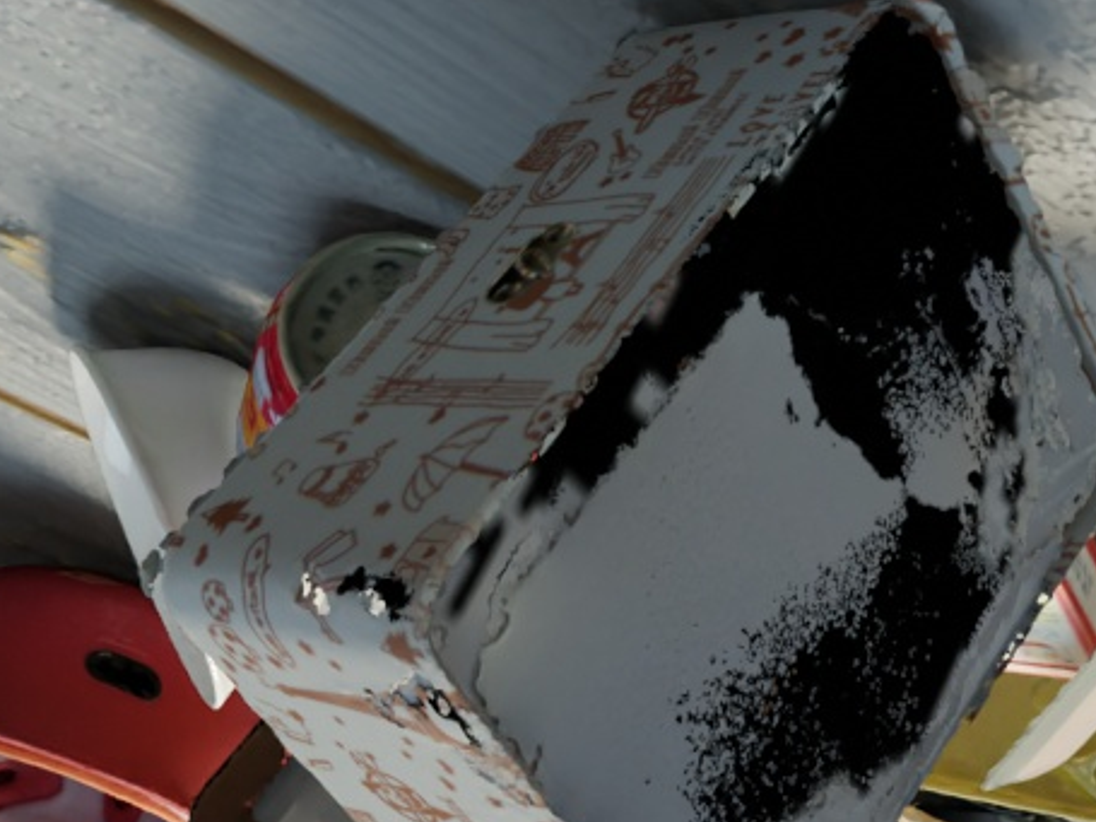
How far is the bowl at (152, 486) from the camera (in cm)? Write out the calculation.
Opposite edges: (209, 353), (209, 703)
True span ≈ 10.9 cm
Span in the image = 703 - 353 = 350 px
Focal length ≈ 2210 px
Depth = focal length × true span / span in the image = 2210 × 10.9 / 350 = 68.8 cm
